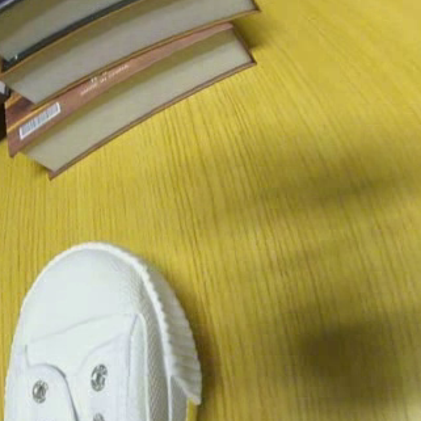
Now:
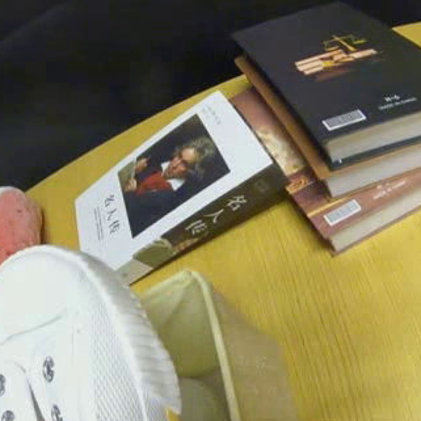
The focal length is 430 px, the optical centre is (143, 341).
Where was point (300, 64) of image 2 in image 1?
out of view
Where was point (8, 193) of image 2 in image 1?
out of view
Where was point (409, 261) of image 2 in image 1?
[135, 176]
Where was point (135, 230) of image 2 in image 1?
out of view
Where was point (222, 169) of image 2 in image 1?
out of view
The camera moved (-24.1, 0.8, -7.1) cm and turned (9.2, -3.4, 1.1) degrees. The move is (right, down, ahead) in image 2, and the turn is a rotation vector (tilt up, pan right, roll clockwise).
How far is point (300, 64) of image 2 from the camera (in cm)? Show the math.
Same point in image 1: out of view, so can't triangulate
Estimated depth ≈ 32.4 cm
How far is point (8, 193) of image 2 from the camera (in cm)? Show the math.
Same point in image 1: out of view, so can't triangulate
Estimated depth ≈ 60.2 cm
